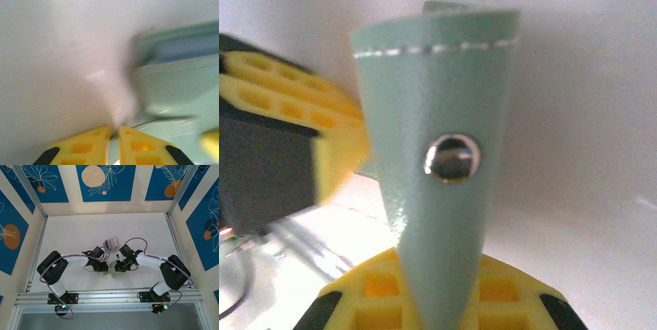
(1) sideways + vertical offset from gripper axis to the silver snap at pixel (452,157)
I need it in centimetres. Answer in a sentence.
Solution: The end effector points straight at the silver snap at pixel (452,157) after shifting 0.2 cm right and 5.2 cm up.
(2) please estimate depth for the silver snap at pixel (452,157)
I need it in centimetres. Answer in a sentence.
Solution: In camera coordinates, the silver snap at pixel (452,157) has a depth of 4.8 cm.
